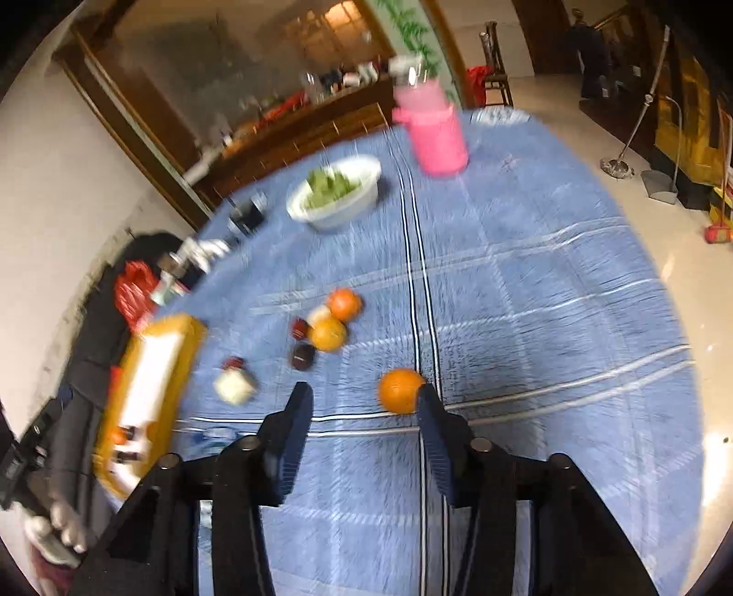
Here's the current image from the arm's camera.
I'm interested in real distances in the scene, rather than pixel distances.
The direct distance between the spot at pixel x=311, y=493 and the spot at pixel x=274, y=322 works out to 20.7 centimeters.
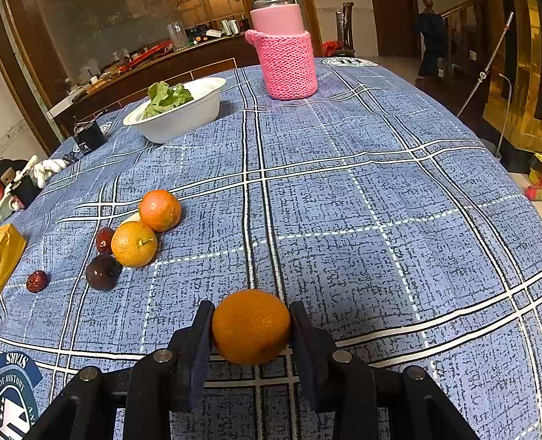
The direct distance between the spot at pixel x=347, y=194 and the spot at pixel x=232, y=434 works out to 16.8 centimeters.
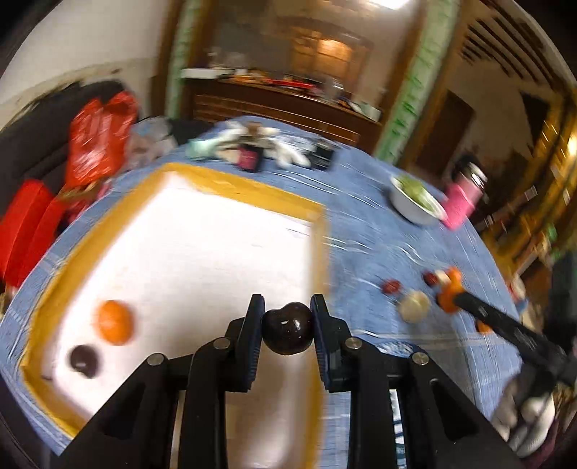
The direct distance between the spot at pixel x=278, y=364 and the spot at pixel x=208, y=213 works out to 20.1 centimeters.
